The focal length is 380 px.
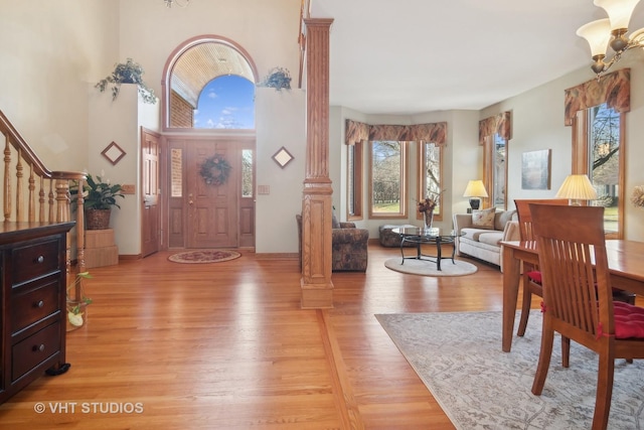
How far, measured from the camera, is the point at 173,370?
2.25m

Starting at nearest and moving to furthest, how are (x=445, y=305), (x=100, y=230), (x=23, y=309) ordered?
(x=23, y=309)
(x=445, y=305)
(x=100, y=230)

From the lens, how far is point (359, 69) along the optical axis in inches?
208

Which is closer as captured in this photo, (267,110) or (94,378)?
(94,378)

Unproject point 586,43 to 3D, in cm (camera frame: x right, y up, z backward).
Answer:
(294, 190, -419)

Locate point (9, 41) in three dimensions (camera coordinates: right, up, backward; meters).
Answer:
(-3.55, 1.97, -4.29)

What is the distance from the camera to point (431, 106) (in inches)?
289

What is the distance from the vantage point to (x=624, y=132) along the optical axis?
4.37 m

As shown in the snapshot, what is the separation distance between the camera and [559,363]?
234 centimetres

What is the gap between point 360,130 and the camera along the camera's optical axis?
766 cm

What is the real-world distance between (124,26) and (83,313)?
19.0ft

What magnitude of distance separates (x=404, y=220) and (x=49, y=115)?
6.43 m

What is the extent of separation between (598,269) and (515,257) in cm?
90

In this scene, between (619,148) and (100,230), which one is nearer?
(619,148)

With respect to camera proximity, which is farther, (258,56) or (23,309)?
(258,56)

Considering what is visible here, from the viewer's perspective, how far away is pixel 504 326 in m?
2.51

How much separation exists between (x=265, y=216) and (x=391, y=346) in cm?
390

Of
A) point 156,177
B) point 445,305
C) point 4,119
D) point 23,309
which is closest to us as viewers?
point 23,309

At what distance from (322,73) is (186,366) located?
8.53 feet

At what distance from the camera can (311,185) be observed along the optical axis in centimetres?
340

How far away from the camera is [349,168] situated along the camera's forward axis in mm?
7836

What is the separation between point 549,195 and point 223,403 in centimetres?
553

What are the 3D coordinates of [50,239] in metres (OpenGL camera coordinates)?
(-1.49, -0.13, -2.07)
